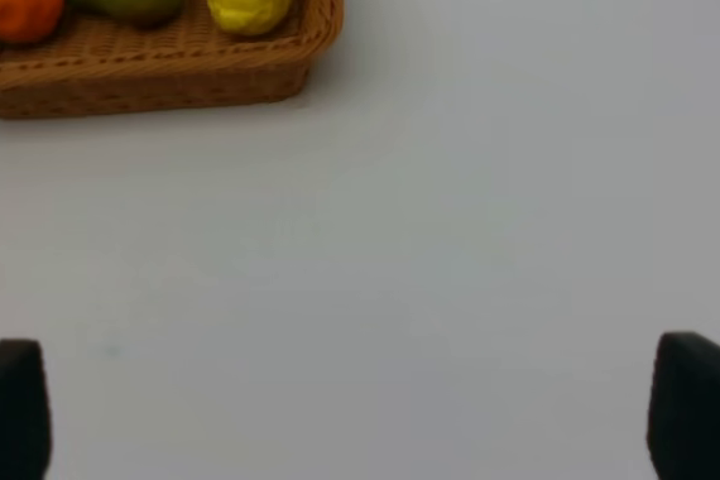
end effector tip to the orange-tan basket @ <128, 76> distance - 40.9 cm
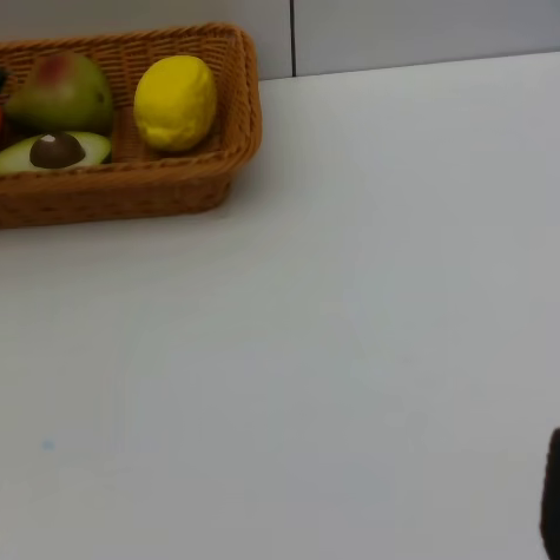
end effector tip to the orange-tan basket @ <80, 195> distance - 42.7 cm
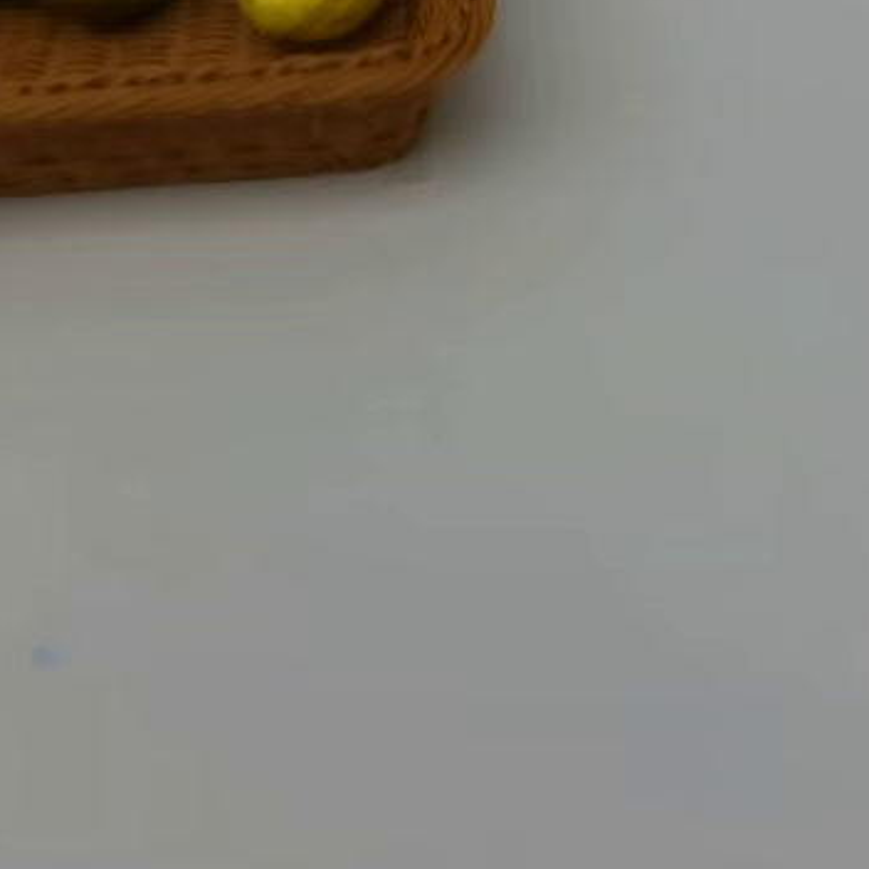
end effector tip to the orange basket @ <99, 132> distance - 42.9 cm
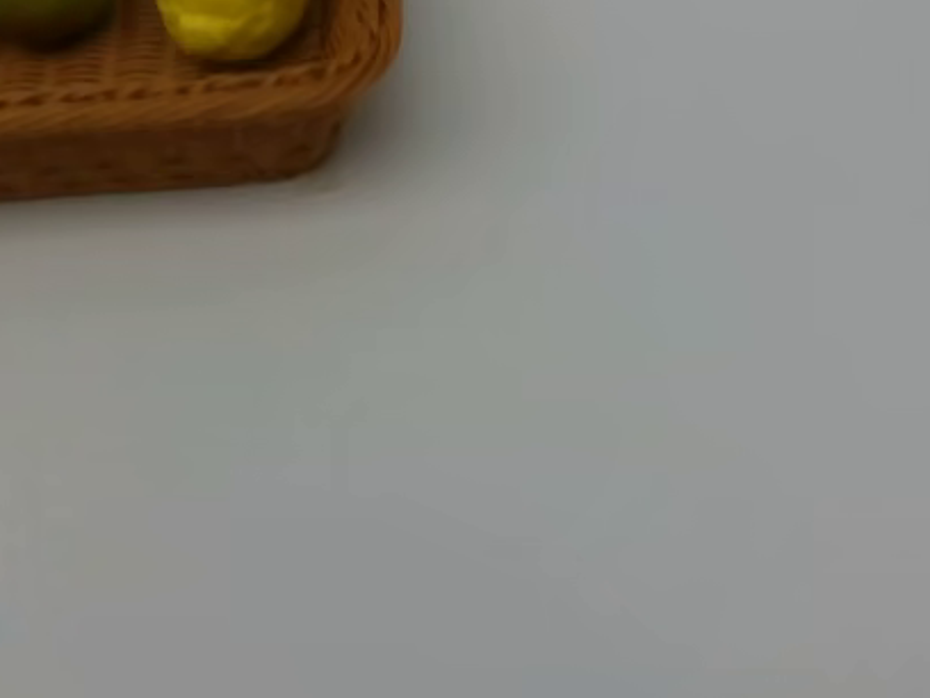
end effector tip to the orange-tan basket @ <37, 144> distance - 42.9 cm
